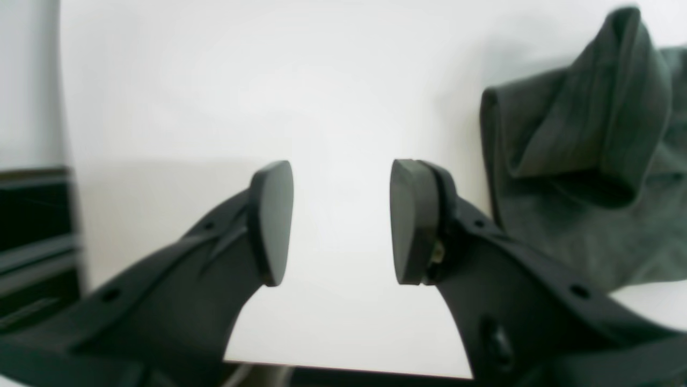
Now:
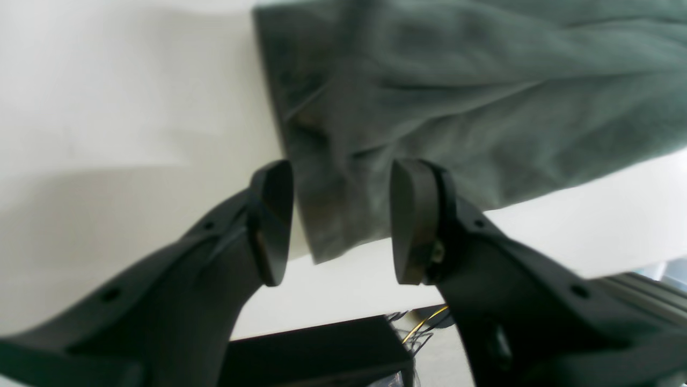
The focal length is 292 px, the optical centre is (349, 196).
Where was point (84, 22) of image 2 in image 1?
[329, 130]
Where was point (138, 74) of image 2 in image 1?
[362, 165]
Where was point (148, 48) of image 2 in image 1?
[371, 146]
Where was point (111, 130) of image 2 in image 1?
[340, 205]
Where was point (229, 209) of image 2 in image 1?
on the gripper
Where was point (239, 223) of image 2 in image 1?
on the gripper
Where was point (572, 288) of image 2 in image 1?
on the gripper
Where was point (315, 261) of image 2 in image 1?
hidden
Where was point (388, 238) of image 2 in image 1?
hidden
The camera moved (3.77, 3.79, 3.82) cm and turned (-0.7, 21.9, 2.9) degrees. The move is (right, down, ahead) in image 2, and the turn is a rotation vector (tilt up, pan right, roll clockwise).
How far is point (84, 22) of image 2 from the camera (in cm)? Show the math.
Same point in image 1: (329, 130)
Lens distortion: small
Without the rotation = (329, 130) rotated by (0.7, -21.9, -2.9) degrees = (203, 123)
Shift in x = 203 - 84 = 119 px
Pixels from centre = 203 - 349 = -146 px
Depth = (focal length * move right - pixels from centre * move ahead) / shift = (292 * 3.77 - (-146) * 3.82) / 119 = (1100.84 - (-557.72)) / 119 = 1658.56 / 119 = 13.9 cm
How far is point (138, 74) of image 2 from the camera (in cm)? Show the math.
Same point in image 1: (362, 165)
Lens distortion: small
Without the rotation = (362, 165) rotated by (0.7, -21.9, -2.9) degrees = (245, 162)
Shift in x = 245 - 138 = 107 px
Pixels from centre = 245 - 349 = -104 px
Depth = (focal length * move right - pixels from centre * move ahead) / shift = (292 * 3.77 - (-104) * 3.82) / 107 = (1100.84 - (-397.28)) / 107 = 1498.12 / 107 = 14.0 cm
